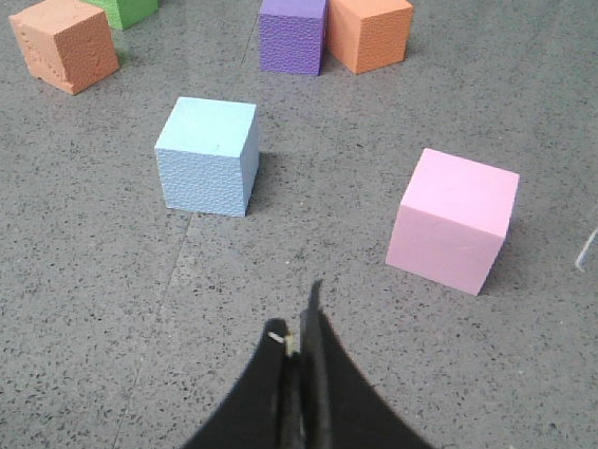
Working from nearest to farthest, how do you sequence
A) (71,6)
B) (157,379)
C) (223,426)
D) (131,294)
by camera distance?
(223,426), (157,379), (131,294), (71,6)

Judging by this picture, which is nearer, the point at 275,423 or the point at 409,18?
the point at 275,423

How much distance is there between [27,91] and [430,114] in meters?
0.378

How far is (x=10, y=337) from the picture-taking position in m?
0.315

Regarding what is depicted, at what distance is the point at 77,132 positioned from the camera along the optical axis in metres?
0.449

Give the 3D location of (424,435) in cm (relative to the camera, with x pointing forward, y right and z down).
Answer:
(28.3, 6.7, 11.2)

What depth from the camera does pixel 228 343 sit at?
316 mm

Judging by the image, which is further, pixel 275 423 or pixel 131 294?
pixel 131 294

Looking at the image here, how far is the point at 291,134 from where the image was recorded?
456 mm

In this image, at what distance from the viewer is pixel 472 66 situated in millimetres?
540

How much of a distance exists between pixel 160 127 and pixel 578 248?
0.347m

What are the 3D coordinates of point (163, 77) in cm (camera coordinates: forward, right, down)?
(51.2, -13.4, -14.5)

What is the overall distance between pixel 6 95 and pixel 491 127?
44.7 centimetres

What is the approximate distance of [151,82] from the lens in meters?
0.504

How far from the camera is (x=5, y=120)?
1.502 feet

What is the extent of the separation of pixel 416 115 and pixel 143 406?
1.110 ft

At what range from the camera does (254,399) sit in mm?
81

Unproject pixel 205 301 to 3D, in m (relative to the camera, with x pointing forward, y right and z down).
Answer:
(0.336, -0.060, 0.050)

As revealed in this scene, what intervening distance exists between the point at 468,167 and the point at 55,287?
0.280 m

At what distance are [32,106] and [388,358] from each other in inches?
15.23

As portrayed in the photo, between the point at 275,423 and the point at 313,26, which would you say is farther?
the point at 313,26

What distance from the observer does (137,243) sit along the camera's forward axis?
0.368 meters

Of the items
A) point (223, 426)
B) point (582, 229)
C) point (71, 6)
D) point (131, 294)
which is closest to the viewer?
point (223, 426)
